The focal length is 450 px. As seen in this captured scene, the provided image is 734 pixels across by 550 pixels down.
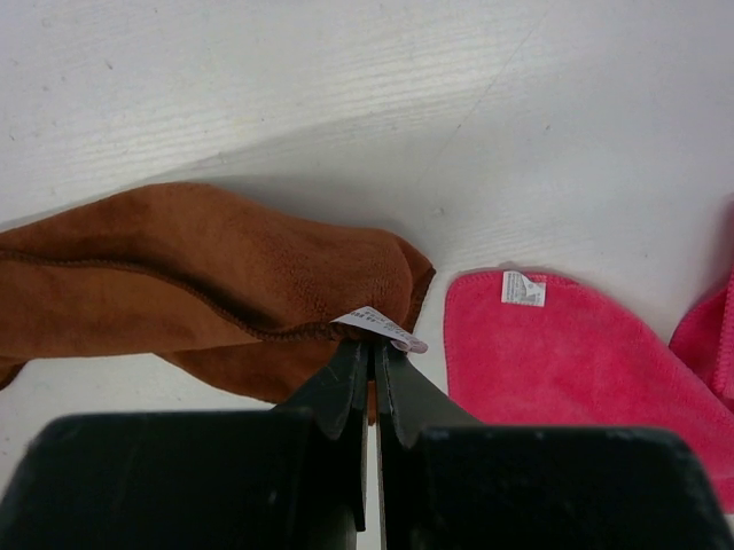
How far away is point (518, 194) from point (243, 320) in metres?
0.175

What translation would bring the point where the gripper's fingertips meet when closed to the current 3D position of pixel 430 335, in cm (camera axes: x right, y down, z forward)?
(3.7, 1.7, 14.7)

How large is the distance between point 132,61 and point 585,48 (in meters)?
0.251

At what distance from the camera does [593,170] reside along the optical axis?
0.838 ft

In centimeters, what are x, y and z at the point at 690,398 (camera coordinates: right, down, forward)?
(18.2, 6.7, 25.7)

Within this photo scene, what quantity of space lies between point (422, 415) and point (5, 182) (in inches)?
13.05

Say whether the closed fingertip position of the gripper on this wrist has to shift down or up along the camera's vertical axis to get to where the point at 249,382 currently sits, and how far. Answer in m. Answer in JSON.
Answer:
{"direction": "down", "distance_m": 0.050}

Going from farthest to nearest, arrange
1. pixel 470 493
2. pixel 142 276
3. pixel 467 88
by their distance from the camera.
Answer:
1. pixel 142 276
2. pixel 467 88
3. pixel 470 493

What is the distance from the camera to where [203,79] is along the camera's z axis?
25.5 centimetres

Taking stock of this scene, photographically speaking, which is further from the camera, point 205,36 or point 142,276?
point 142,276

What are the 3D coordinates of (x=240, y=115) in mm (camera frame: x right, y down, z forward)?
(-79, -97, 260)

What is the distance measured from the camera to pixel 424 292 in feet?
0.865

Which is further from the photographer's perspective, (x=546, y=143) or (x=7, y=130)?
(x=7, y=130)

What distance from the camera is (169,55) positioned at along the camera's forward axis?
0.828 feet

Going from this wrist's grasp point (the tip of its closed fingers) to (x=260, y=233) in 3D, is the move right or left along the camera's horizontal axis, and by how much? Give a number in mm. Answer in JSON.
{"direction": "left", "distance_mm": 59}

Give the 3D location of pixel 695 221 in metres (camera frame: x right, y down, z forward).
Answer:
(0.186, -0.035, 0.260)

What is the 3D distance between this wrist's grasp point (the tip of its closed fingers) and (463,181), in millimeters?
147

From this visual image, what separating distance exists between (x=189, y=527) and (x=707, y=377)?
1.043 feet

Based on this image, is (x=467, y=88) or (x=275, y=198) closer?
(x=467, y=88)

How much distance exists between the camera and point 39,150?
0.276m

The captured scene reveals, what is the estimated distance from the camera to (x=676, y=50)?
9.17 inches

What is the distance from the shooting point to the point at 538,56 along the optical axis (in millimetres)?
239

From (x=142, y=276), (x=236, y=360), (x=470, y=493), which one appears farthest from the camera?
(x=236, y=360)

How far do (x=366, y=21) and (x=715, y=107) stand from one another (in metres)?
0.193

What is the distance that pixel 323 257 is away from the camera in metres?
0.233

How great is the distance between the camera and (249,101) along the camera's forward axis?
0.257m

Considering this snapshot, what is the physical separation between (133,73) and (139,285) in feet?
0.404
